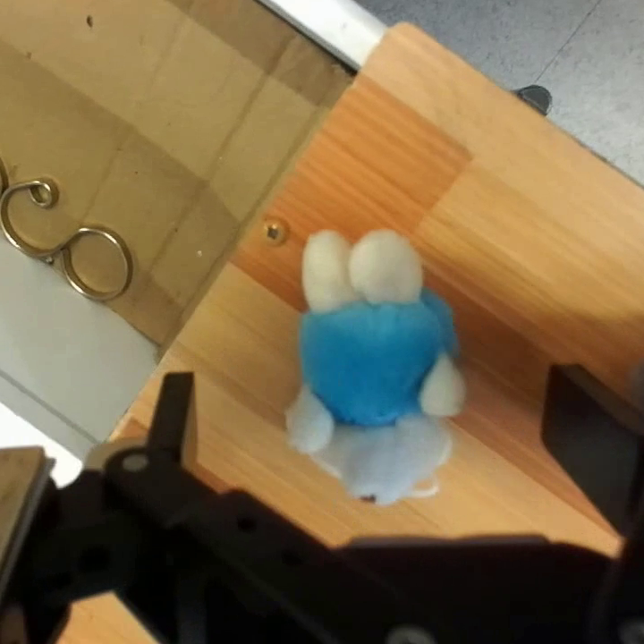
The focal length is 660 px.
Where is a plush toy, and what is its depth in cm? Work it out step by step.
Position in the image: (384, 385)
Opposite edges: (365, 498), (394, 232)
Apparent size = sqrt((394 - 365)^2 + (498 - 232)^2) = 268 px
Actual size: about 7.4 cm
Distance from the camera = focal length * actual size / apparent size = 660 * 7.4 / 268 = 18.2 cm
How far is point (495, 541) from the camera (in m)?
0.097
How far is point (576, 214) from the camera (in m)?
0.170
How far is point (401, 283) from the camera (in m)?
0.173
